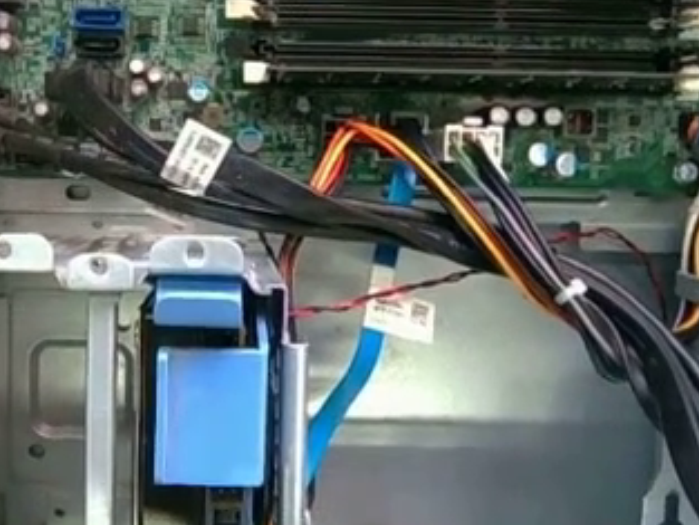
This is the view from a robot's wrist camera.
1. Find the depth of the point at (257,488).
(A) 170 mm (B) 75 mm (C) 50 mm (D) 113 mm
A
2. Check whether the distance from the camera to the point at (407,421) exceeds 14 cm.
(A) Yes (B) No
A
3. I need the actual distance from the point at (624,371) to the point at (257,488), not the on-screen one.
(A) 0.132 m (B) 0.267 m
A
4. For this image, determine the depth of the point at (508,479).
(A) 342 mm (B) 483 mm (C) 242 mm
A
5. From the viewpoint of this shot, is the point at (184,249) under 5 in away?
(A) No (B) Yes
A
